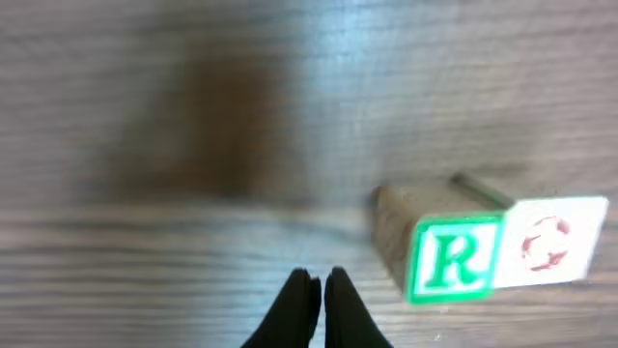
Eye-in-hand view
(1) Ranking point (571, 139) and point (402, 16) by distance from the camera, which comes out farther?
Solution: point (571, 139)
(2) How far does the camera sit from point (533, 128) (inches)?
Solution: 4.5
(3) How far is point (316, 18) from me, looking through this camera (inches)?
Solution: 3.7
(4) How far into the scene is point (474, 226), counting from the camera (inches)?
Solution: 3.5
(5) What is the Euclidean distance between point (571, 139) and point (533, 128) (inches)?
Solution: 0.7
